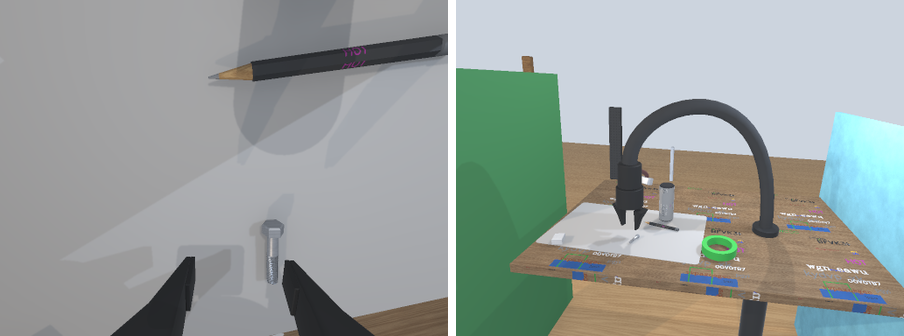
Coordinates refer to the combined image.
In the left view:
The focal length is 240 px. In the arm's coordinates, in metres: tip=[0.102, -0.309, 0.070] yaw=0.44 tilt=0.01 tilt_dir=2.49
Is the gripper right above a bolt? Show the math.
Bolt: at (273, 234)
Going straight down, the gripper lands at: (237, 234)
Offset right in the image: about 0.023 m
Offset up in the image: about 0.008 m
Image right, in the arm's axes = (cos(yaw), sin(yaw)) = (cos(0.44), sin(0.44)) = (0.905, 0.426)
Image up, in the arm's axes = (-sin(yaw), cos(yaw)) = (-0.426, 0.905)
Move = offset right * image right + offset up * image up = 0.023 * (0.905, 0.426) + 0.008 * (-0.426, 0.905) = (0.017, 0.017) m
Target = tip + move = (0.102, -0.309) + (0.017, 0.017) = (0.119, -0.292) m
Distance to move = sqrt(0.017^2 + 0.017^2) = 0.024 m
Lined up (within 0.02 m)? 0.024 >= 0.02, so no
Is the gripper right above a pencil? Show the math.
Pencil: at (349, 58)
Going straight down, the gripper lands at: (237, 234)
Offset right in the image: about 0.053 m
Offset up in the image: about 0.112 m
Image right, in the arm's axes = (cos(yaw), sin(yaw)) = (cos(0.44), sin(0.44)) = (0.905, 0.426)
Image up, in the arm's axes = (-sin(yaw), cos(yaw)) = (-0.426, 0.905)
Move = offset right * image right + offset up * image up = 0.053 * (0.905, 0.426) + 0.112 * (-0.426, 0.905) = (0.000, 0.124) m
Target = tip + move = (0.102, -0.309) + (0.000, 0.124) = (0.102, -0.185) m
Distance to move = sqrt(0.000^2 + 0.124^2) = 0.124 m
Lined up (within 0.02 m)? 0.124 >= 0.02, so no
